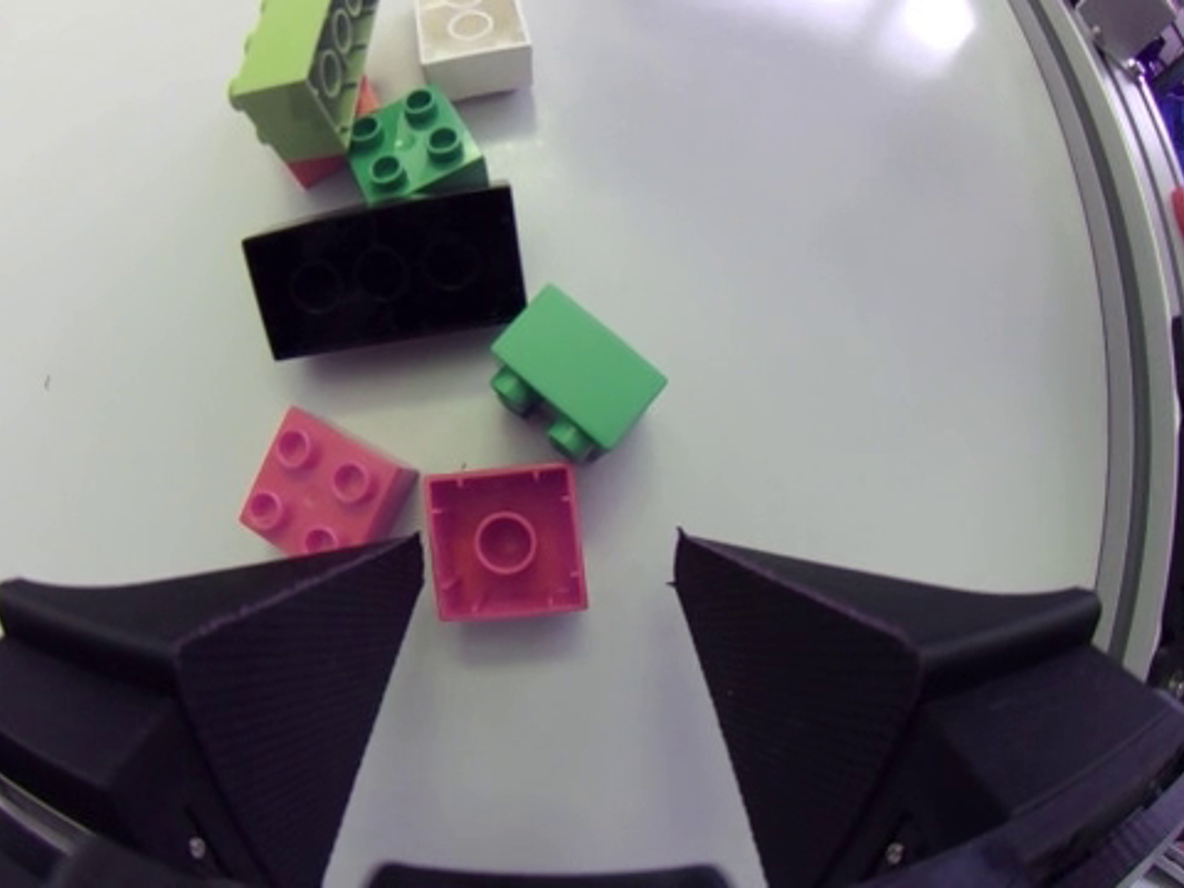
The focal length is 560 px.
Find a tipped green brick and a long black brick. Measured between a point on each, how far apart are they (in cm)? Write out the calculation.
Tipped green brick: pixel (575, 371), depth ≈ 10.9 cm
Long black brick: pixel (386, 267), depth ≈ 12.0 cm
Offset across the image ≈ 4.8 cm
Depth offset = 12.0 - 10.9 = 1.1 cm
Distance = √(offset across the image² + depth offset²) = √(4.8² + 1.1²) = 4.9 cm
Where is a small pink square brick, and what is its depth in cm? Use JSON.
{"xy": [504, 536], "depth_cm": 11.6}
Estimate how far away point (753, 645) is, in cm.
8.4
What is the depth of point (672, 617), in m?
0.131
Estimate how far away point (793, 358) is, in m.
0.141
